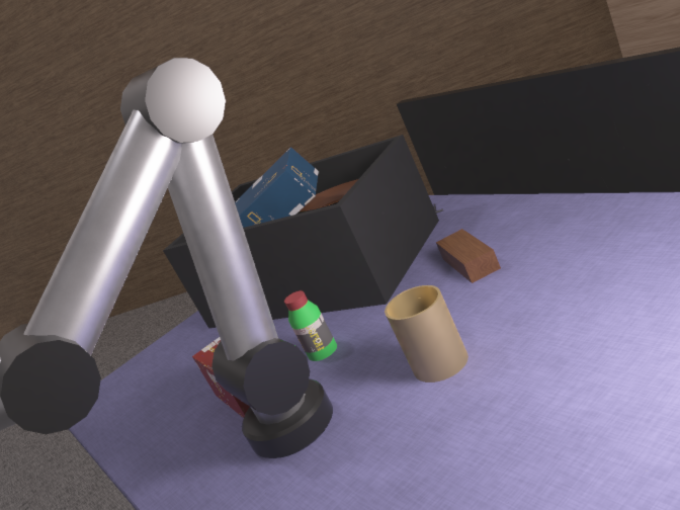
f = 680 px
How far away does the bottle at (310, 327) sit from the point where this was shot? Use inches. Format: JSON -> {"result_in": 37.1}
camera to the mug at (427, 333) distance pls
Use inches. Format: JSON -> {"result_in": 30.5}
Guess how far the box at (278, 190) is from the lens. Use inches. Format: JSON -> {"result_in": 43.1}
